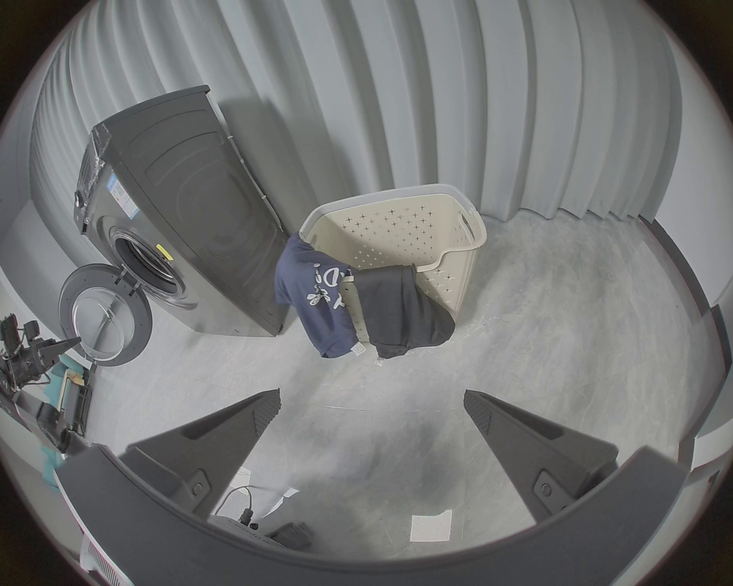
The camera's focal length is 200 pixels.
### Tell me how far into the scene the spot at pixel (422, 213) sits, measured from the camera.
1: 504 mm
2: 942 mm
1: 504 mm

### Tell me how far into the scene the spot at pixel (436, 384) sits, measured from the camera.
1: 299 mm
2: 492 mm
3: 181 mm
2: 492 mm

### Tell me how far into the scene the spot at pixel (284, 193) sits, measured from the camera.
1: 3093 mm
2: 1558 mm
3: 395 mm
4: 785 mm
4: 785 mm

